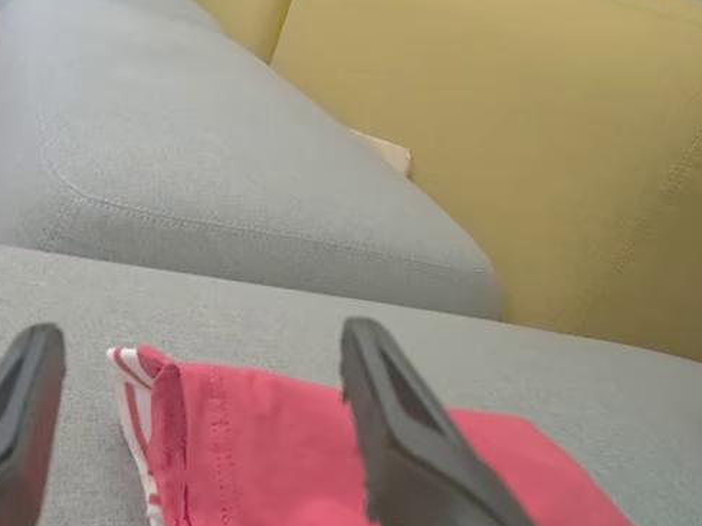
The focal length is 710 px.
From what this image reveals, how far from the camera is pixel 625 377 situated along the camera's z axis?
23.19 inches

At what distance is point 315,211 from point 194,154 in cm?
14.0

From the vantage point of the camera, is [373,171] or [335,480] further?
[373,171]

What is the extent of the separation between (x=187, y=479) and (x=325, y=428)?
2.22 inches

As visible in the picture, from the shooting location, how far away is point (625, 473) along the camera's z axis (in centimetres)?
42.5

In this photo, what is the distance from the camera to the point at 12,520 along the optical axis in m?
0.072

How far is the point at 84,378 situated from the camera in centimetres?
30.0

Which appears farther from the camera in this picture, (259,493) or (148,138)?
(148,138)

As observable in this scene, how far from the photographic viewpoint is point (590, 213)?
2.823 feet

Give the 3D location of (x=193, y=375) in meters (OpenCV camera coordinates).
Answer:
(-0.053, 0.039, 0.234)

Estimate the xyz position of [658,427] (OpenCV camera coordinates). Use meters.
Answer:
(0.197, 0.109, 0.506)

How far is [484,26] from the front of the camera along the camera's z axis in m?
1.082

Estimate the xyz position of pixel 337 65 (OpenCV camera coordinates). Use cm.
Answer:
(-3.1, -39.0, 142.3)

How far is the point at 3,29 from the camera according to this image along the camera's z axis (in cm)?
122.4

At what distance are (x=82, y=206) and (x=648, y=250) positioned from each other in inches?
23.63

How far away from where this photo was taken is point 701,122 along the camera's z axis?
31.35 inches

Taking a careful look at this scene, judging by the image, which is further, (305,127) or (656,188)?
(305,127)

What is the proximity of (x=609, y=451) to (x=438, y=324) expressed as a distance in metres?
0.150

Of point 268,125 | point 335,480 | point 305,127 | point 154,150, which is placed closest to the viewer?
point 335,480

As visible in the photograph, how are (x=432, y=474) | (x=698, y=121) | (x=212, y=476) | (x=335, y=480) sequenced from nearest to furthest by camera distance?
(x=432, y=474) < (x=212, y=476) < (x=335, y=480) < (x=698, y=121)

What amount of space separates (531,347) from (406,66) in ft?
2.494

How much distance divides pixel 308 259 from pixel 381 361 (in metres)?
0.618

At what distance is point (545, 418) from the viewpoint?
1.470 feet
